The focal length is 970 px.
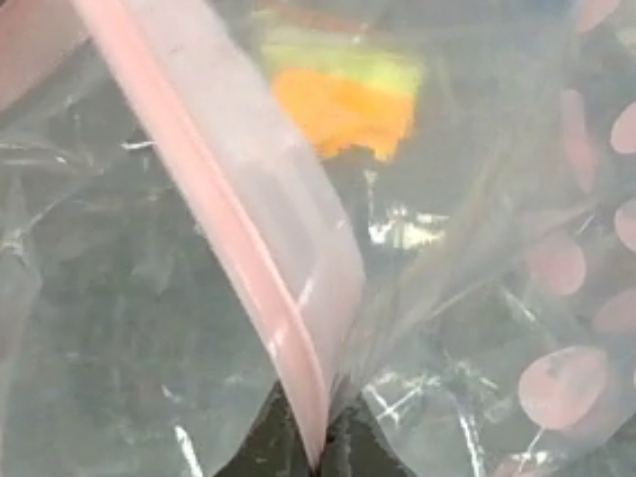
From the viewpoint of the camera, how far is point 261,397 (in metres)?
0.420

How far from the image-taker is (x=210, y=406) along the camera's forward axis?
412 millimetres

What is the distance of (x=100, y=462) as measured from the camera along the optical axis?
0.405 metres

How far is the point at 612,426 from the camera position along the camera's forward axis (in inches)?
17.39

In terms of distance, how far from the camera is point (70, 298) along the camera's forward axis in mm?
418

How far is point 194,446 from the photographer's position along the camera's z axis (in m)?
0.409

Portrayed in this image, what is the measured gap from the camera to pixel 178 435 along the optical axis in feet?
1.341

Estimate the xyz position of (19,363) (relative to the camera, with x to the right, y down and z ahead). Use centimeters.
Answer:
(-12.6, 5.3, 41.0)

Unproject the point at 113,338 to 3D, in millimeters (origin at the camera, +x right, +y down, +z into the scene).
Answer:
(-87, 43, 414)

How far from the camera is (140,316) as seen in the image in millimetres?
417

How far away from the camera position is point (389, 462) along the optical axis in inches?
4.20
